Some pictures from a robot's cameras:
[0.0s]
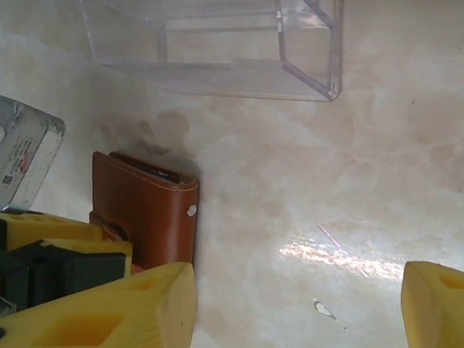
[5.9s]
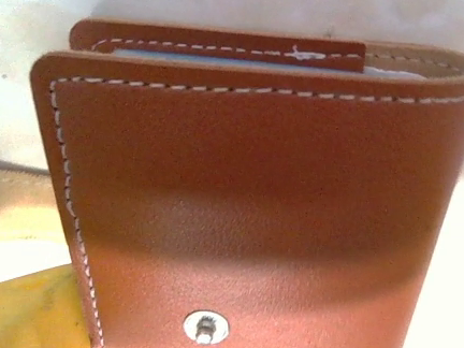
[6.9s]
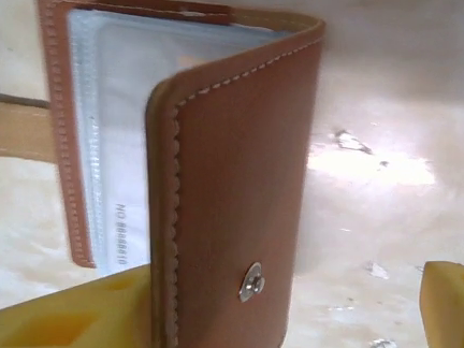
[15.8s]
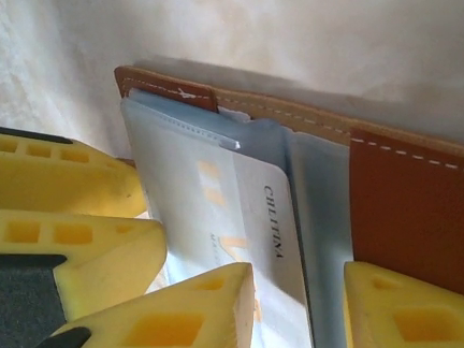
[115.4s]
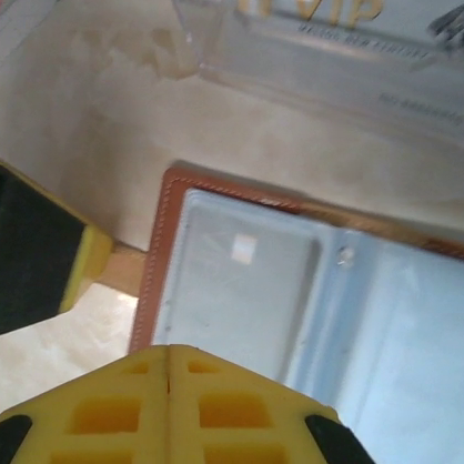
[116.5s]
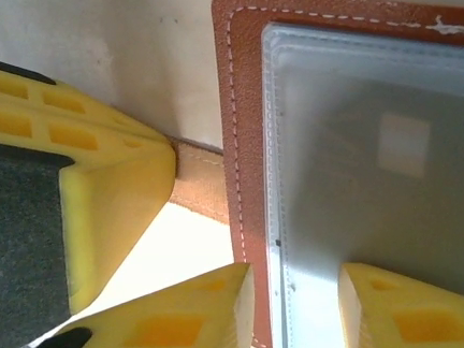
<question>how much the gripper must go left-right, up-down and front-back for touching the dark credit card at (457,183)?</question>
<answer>1.0 inches right; 1.3 inches up; 0.4 inches back</answer>
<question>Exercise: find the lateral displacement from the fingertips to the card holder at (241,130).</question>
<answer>0.5 inches left</answer>
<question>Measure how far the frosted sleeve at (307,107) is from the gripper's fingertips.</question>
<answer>1.6 inches</answer>
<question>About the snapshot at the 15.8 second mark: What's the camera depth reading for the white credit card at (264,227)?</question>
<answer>3.7 inches</answer>
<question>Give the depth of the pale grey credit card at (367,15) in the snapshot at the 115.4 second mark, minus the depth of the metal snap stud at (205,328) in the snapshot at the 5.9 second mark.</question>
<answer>1.8 inches</answer>
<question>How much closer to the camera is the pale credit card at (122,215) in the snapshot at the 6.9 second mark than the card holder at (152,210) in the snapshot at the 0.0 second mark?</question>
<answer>3.5 inches</answer>
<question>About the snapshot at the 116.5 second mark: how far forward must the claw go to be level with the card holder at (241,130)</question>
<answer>0.5 inches</answer>
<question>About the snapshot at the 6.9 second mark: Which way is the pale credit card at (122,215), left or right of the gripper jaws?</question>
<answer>Left</answer>
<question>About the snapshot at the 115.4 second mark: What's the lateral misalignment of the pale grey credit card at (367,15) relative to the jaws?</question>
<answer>2.3 inches right</answer>
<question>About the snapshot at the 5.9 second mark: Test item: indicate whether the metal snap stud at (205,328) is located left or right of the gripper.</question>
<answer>Left</answer>
